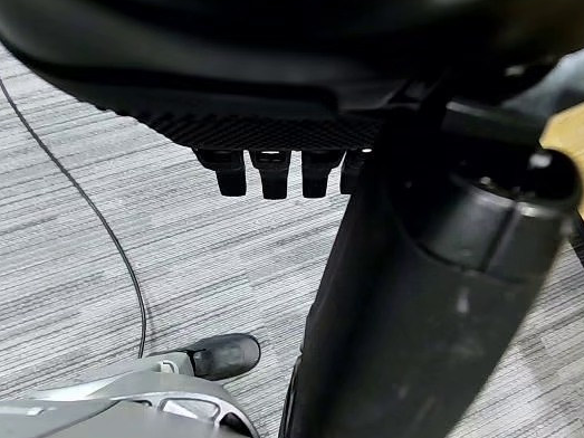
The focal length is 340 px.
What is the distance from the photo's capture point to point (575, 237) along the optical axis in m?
0.680

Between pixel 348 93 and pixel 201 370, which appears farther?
pixel 201 370

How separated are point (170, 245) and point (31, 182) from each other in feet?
0.880

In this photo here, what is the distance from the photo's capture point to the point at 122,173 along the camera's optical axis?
0.643m

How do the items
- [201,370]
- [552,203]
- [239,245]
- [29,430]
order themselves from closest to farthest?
[552,203], [29,430], [201,370], [239,245]

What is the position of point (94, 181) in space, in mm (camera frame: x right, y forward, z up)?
(-357, 633, 67)

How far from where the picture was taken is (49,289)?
57.2cm

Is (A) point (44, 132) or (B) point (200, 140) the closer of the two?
(B) point (200, 140)

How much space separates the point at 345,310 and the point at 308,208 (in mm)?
593

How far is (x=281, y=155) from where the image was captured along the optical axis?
0.438ft

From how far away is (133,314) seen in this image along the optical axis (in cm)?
57.3

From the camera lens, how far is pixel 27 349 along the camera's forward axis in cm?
54.3

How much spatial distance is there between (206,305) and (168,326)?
2.74 inches

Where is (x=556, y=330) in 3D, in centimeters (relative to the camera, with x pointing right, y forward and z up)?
(50.4, 62.3, -21.1)

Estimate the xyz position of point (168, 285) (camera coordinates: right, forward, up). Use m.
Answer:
(-0.214, 0.592, -0.116)

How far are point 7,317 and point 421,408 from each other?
2.294 ft

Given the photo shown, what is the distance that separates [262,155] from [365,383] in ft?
0.307

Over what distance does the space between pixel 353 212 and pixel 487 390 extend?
69.5 centimetres

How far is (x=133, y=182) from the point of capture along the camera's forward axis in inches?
25.19

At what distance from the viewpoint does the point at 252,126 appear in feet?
0.248

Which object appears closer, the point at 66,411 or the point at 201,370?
the point at 66,411

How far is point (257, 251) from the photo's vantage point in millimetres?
621

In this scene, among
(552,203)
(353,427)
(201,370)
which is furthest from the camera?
(201,370)
